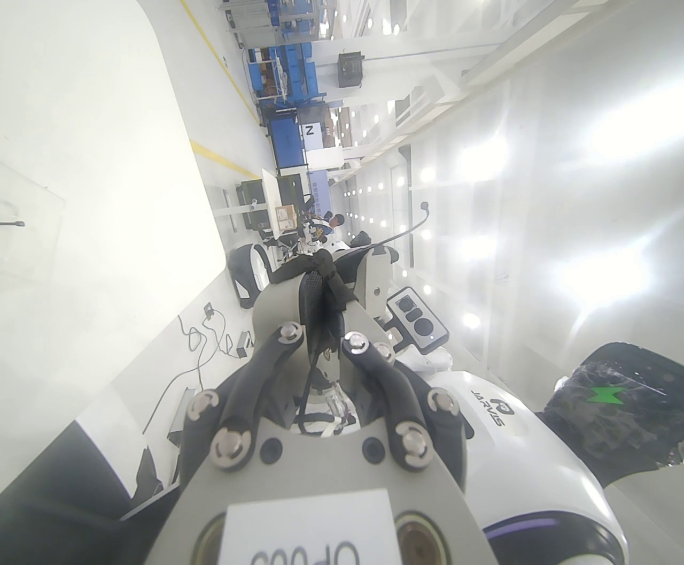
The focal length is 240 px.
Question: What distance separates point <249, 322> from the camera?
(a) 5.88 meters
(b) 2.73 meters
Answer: b

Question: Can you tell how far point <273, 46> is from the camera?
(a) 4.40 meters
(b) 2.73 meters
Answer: a

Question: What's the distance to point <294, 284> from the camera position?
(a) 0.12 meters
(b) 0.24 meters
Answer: a

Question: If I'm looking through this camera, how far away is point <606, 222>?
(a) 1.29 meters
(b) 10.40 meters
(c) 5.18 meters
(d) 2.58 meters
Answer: d

